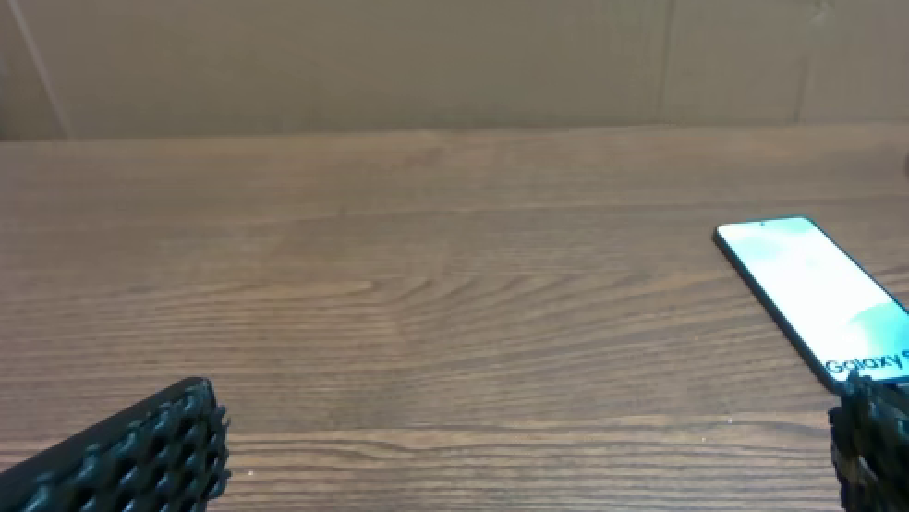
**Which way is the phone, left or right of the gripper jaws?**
Right.

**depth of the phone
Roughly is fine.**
344 mm.

